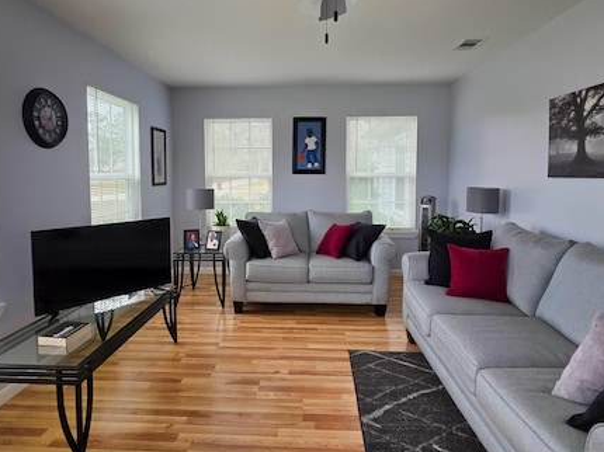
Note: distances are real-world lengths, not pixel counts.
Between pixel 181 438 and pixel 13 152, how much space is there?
194 cm

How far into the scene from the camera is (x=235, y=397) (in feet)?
8.00

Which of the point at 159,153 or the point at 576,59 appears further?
the point at 159,153

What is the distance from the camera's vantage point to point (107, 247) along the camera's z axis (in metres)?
2.60

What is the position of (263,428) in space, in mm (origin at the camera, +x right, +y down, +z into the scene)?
(-211, 1065, 2162)

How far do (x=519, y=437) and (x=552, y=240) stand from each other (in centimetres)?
156

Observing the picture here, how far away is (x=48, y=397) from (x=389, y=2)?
330 centimetres

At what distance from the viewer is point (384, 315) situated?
12.7 feet

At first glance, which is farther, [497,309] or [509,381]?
[497,309]

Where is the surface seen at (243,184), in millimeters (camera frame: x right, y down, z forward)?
(-803, -580, 5284)

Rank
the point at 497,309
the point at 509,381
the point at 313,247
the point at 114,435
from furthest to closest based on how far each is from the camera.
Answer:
the point at 313,247 > the point at 497,309 > the point at 114,435 > the point at 509,381

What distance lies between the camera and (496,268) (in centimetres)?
282

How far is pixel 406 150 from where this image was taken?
206 inches

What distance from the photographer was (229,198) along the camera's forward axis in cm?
531

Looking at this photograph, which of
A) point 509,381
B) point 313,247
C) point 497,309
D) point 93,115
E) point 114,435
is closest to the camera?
point 509,381

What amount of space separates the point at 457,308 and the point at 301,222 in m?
2.14

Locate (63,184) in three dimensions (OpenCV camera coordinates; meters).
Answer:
(-1.78, -0.31, 2.82)

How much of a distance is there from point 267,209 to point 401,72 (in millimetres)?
2389

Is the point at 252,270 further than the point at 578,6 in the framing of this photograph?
Yes

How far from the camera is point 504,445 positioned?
171 cm

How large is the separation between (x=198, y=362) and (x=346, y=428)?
118 centimetres

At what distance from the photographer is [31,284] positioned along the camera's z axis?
2.53 metres

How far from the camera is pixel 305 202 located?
208 inches
